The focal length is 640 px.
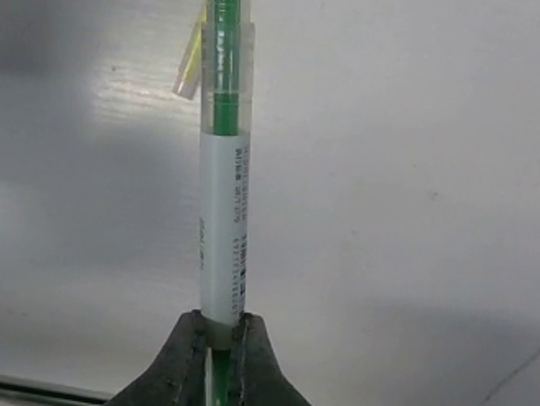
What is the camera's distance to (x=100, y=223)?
0.307 meters

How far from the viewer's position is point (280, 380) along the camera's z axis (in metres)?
0.101

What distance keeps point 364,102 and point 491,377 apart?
139 mm

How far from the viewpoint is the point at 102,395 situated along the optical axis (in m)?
0.311

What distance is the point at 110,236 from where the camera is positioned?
1.008 feet

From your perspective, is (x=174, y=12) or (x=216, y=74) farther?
(x=174, y=12)

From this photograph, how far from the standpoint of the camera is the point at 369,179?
296 millimetres

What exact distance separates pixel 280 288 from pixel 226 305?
0.169 metres

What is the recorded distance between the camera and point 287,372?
303mm

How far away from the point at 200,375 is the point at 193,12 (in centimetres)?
22.8

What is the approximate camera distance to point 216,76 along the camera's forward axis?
0.123m

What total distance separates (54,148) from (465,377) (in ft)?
0.729

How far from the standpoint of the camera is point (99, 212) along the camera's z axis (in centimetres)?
30.7

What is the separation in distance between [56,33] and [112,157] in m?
0.064

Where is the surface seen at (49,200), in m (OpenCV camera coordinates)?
(-0.107, -0.001, 0.309)

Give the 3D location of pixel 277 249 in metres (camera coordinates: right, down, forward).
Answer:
(0.003, 0.022, 0.301)

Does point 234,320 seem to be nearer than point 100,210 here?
Yes

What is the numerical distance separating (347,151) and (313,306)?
2.90 inches

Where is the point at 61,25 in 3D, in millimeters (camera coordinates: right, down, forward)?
(-99, -83, 305)

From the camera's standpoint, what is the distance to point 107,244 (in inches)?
12.10

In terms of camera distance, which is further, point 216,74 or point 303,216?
point 303,216
